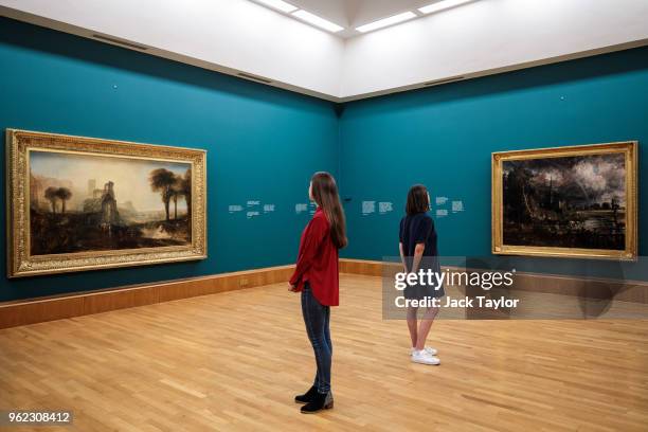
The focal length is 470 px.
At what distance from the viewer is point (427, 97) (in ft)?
44.9

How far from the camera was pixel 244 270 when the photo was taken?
1282 cm

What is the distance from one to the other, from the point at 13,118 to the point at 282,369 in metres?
6.86

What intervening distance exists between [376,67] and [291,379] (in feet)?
35.3

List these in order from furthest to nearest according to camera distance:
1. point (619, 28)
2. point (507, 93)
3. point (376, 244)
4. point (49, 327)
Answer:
1. point (376, 244)
2. point (507, 93)
3. point (619, 28)
4. point (49, 327)

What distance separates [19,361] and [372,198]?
10660 millimetres

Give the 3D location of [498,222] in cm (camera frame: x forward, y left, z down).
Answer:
(1212, -448, 18)

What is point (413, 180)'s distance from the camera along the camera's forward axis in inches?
552

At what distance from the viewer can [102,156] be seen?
383 inches

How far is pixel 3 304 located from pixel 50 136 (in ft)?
10.4

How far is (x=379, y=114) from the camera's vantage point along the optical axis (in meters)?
14.8

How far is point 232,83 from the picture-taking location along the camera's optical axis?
41.1 feet

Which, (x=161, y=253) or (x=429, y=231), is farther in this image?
(x=161, y=253)

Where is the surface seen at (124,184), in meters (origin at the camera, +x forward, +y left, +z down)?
(10.08, 4.26, -0.67)

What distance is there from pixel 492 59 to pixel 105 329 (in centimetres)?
1056

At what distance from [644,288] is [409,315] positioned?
6.93 m

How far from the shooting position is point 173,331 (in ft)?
25.7

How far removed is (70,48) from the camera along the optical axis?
9.40m

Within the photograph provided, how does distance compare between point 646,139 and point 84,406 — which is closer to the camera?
point 84,406

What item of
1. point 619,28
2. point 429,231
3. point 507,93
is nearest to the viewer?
point 429,231

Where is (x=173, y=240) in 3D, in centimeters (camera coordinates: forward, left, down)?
(1102, 352, 58)

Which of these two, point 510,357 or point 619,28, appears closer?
point 510,357

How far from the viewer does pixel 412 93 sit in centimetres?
1399
